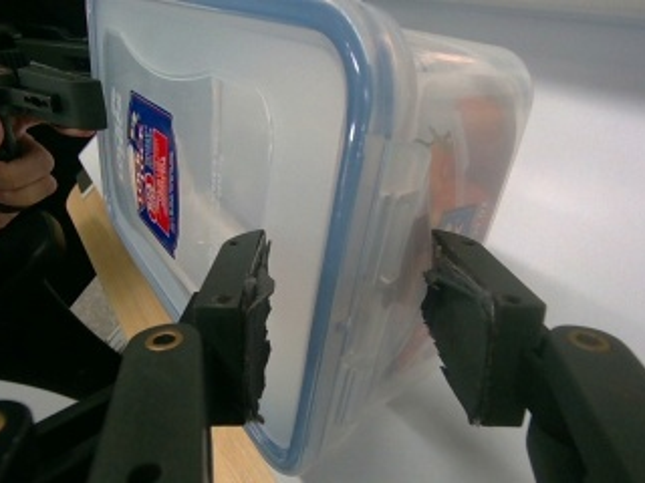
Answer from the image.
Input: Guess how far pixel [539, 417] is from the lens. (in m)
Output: approximately 0.071 metres
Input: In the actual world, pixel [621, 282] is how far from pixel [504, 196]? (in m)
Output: approximately 0.059 metres
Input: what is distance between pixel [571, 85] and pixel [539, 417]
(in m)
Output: approximately 0.189 metres
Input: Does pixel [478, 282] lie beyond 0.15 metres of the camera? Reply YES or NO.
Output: NO
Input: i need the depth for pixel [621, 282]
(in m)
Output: approximately 0.160 metres
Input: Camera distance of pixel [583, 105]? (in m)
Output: approximately 0.200 metres
